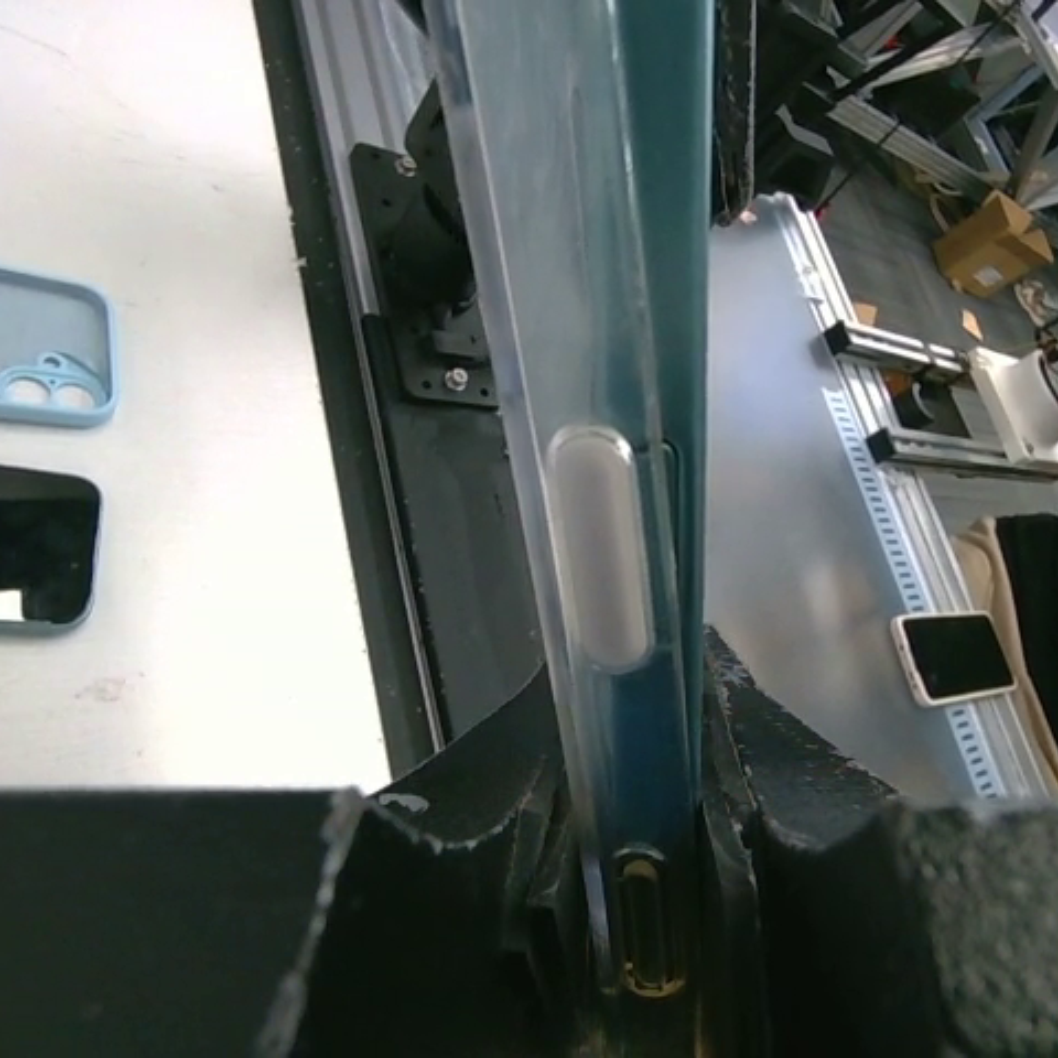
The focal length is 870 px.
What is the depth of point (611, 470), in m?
0.070
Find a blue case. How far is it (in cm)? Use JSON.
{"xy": [29, 340], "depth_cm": 37.2}
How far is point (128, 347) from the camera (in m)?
0.403
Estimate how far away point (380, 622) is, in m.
0.436
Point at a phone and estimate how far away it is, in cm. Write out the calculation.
Location: (951, 651)
Edges: (944, 613), (963, 699)
Size in the image = √((963 - 944)² + (699 - 613)²) = 88 px
Real size ≈ 7.6 cm
Distance = focal length · real size / size in the image = 870 · 7.6 / 88 = 75.1 cm
